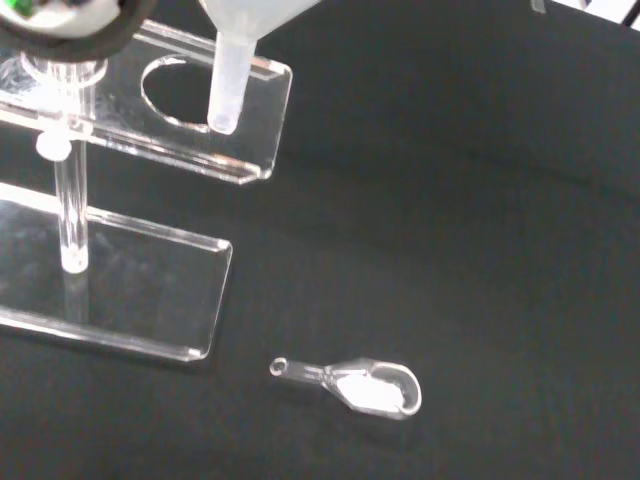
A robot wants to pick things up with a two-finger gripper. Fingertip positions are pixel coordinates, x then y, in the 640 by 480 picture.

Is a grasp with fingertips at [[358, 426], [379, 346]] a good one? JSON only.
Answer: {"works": true}

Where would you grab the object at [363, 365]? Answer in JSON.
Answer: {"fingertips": [[362, 418], [376, 353]]}

